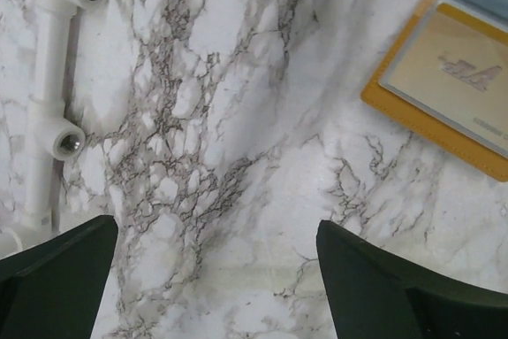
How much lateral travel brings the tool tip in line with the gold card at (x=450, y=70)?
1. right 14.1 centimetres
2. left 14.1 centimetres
1. right 14.1 centimetres
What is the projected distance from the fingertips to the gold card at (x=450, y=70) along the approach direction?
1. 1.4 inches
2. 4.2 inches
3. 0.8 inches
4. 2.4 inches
2. 4.2 inches
